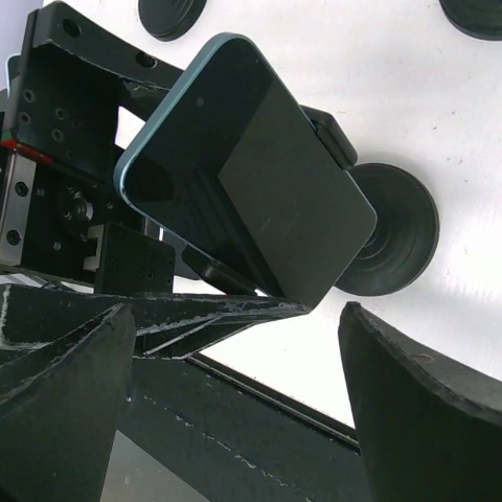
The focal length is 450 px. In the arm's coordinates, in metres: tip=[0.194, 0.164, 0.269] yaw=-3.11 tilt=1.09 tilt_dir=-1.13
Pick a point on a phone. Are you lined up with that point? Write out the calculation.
Phone: at (228, 173)
Spot straight below the gripper: (444, 295)
Error right in the picture ≈ -0.017 m
Error up in the picture ≈ 0.052 m
Picture right, in the arm's axes = (cos(yaw), sin(yaw)) = (cos(-3.11), sin(-3.11)) = (-1.000, -0.032)
Picture up, in the arm's axes = (-sin(yaw), cos(yaw)) = (0.032, -1.000)
Move = error right · picture right + error up · picture up = -0.017 · (-1.000, -0.032) + 0.052 · (0.032, -1.000) = (0.019, -0.051) m
Goal = tip + move = (0.194, 0.164) + (0.019, -0.051) = (0.213, 0.113) m
Length of the move = √(0.019² + (-0.051)²) = 0.054 m
Lined up (within 0.02 m)? 0.054 ≥ 0.02, so no
